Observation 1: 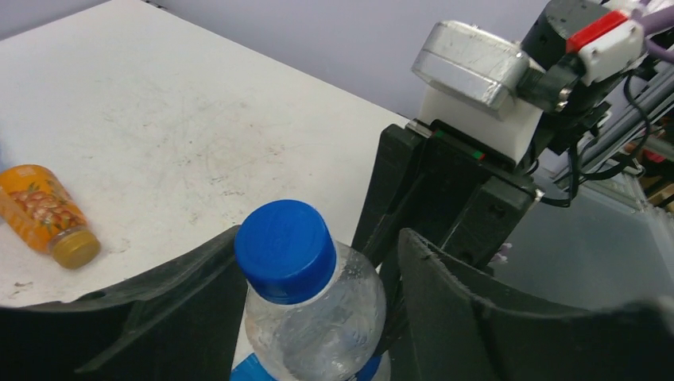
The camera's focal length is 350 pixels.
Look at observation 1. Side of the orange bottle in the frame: left.
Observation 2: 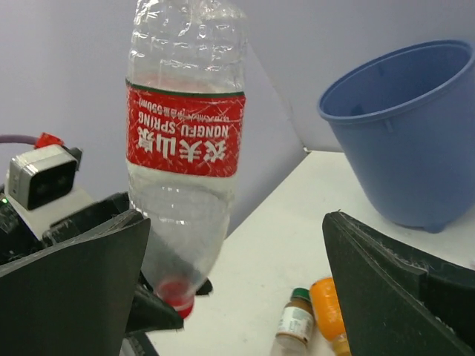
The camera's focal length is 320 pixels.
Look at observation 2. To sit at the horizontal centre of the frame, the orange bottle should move left.
